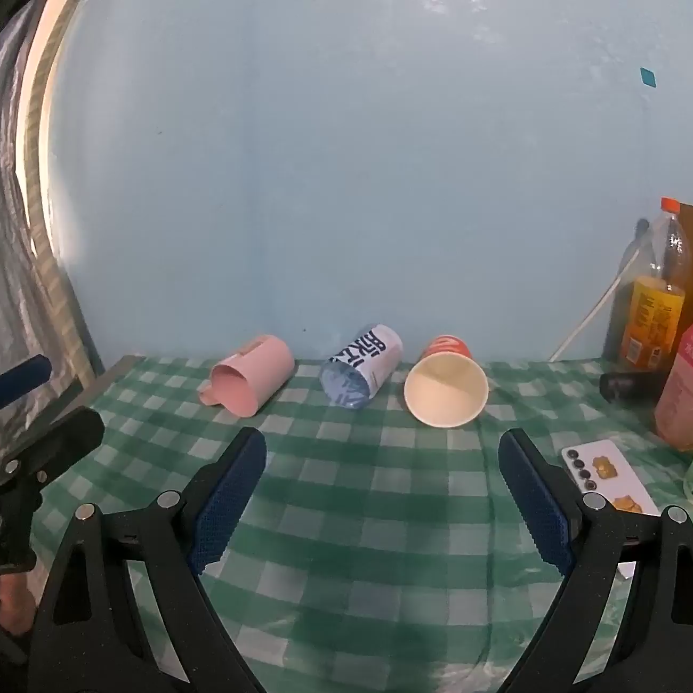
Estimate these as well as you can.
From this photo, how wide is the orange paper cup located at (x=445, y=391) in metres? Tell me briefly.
Best guess: 0.088 m.

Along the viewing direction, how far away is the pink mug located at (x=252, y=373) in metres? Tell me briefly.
The camera is 0.350 m from the pink mug located at (x=252, y=373).

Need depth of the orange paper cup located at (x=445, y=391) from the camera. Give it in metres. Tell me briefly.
About 0.385 m.

